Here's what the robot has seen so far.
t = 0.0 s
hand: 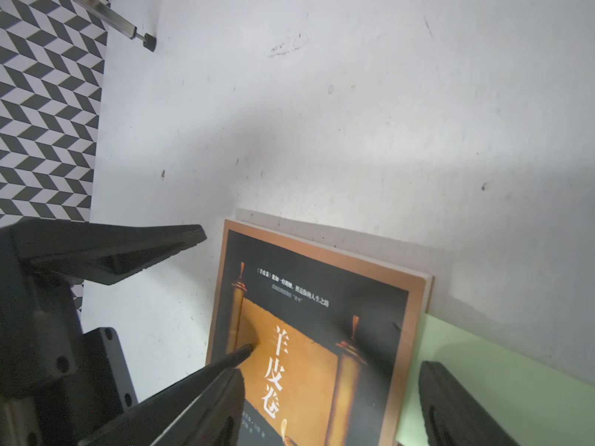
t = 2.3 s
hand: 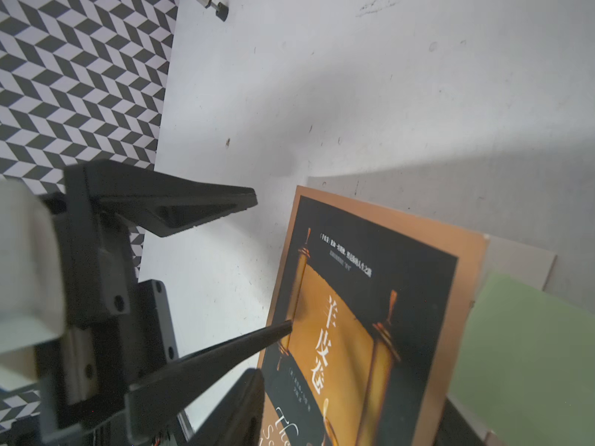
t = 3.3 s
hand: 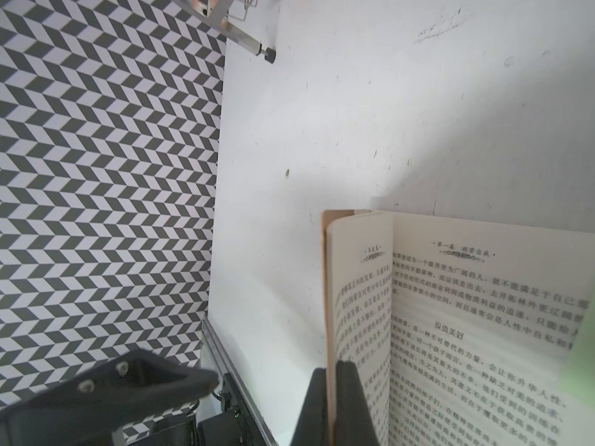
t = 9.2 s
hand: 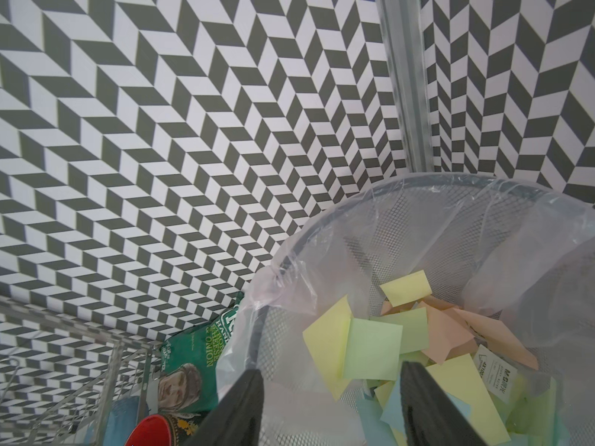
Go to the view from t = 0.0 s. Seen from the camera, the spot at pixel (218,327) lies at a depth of nineteen centimetres.
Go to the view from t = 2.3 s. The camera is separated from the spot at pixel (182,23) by forty-seven centimetres.
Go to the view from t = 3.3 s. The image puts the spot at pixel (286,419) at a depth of seven centimetres.
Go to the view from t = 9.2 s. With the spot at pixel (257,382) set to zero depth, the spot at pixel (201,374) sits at thirty-six centimetres.
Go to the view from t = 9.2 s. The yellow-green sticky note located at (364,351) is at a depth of twenty-two centimetres.
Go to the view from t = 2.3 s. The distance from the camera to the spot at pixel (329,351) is thirteen centimetres.
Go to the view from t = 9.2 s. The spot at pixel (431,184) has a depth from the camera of nineteen centimetres.
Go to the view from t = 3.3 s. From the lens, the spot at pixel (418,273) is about sixteen centimetres away.
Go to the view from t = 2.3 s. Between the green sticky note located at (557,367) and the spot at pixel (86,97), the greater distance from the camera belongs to the spot at pixel (86,97).
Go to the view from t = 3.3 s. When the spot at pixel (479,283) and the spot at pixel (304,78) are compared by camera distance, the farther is the spot at pixel (304,78).
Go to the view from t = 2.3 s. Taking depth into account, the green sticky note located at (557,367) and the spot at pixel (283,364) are fourteen centimetres apart.
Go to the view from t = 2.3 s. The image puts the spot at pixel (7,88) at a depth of forty-one centimetres.
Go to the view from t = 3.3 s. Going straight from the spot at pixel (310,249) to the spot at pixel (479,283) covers sixteen centimetres.
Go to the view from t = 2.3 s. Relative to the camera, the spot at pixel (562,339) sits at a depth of nine centimetres.
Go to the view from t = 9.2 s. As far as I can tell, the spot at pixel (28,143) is twenty-five centimetres from the camera.
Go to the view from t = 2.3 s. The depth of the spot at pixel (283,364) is seventeen centimetres.
